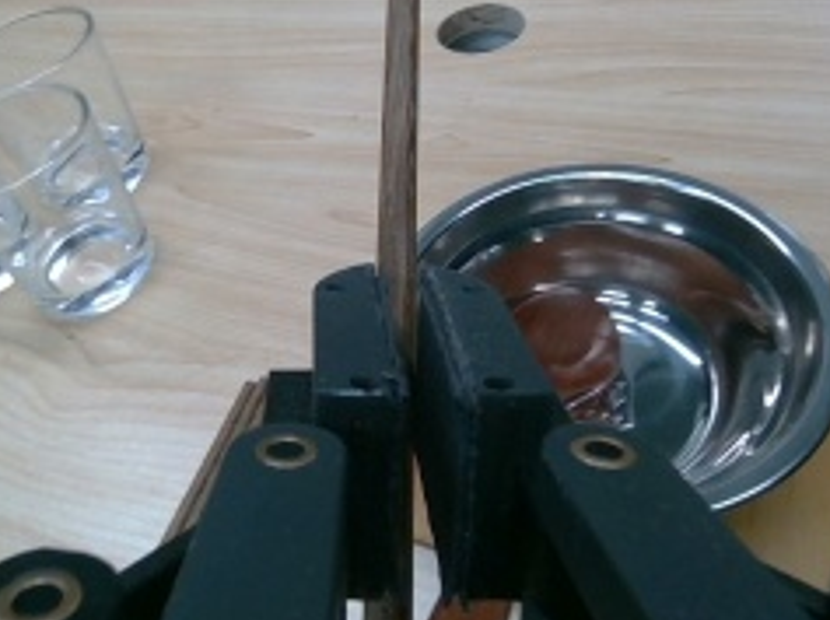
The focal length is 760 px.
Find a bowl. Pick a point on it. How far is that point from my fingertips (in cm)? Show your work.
Where the fingertips would meet: at (390, 324), depth ~ 11.2 cm
Bowl: at (635, 239), depth ~ 27.0 cm
Forward = object depth - fingertip depth = 27.0 - 11.2 = 15.8 cm
Right of the fingertips ~ 10.0 cm
Down from the fingertips ~ -2.1 cm
Distance = sqrt(forward**2 + right**2 + down**2) = sqrt(15.8**2 + 10.0**2 + (-2.1)**2) = 18.8 cm
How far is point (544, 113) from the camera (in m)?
0.373
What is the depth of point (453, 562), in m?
0.079
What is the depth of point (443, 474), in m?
0.081
